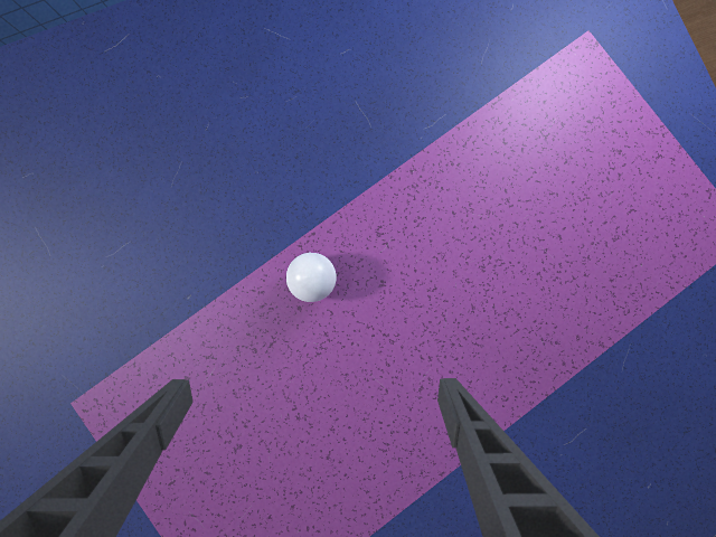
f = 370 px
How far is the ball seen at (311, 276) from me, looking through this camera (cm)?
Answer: 29.7
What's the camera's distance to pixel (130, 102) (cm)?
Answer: 34.8
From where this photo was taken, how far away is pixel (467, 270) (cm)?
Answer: 34.2
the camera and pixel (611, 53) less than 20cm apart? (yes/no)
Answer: No
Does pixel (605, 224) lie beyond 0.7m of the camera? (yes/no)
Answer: No
